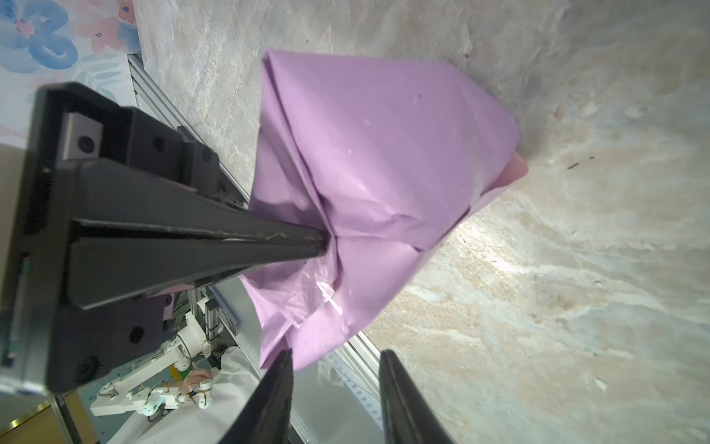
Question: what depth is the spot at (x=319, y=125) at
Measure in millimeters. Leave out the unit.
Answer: 79

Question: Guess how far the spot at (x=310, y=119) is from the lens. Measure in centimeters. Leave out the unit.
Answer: 8.0

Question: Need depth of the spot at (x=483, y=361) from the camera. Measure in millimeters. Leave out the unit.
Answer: 226

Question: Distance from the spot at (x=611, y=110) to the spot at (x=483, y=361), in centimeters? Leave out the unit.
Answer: 19.9

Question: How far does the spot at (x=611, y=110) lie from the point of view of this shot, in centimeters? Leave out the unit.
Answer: 12.4

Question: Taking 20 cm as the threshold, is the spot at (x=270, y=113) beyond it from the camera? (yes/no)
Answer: no

